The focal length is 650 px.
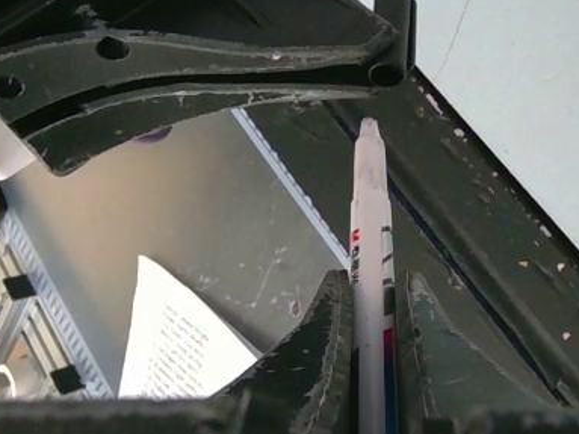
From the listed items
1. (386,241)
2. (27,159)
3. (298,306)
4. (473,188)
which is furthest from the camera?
(298,306)

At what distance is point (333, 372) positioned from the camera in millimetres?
85

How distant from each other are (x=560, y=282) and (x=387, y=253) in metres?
0.235

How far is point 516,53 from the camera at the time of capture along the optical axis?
34.1 cm

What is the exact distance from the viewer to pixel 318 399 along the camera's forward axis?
0.075 meters

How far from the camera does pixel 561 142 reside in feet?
1.085

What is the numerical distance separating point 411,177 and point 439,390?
329mm

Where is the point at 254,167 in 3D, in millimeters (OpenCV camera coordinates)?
(-24, -37, 494)

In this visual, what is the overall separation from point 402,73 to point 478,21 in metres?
0.198

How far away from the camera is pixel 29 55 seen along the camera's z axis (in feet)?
0.633

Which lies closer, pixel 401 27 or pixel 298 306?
pixel 401 27

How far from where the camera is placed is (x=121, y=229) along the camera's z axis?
2.066ft

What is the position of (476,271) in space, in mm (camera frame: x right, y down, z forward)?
(111, 32, 374)

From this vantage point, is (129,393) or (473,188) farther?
(129,393)

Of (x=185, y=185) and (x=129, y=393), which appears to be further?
(x=129, y=393)

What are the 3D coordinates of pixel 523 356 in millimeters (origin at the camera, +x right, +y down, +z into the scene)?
(135, 80, 360)

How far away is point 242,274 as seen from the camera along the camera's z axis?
51.9 centimetres

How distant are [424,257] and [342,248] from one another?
6.6cm

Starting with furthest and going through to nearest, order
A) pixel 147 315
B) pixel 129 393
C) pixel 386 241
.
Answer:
pixel 129 393 → pixel 147 315 → pixel 386 241

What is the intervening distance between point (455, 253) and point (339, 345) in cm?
30.2

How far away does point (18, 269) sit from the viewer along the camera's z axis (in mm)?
783

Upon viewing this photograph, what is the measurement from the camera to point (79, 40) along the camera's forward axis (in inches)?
7.57

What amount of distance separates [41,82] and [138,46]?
0.031 m
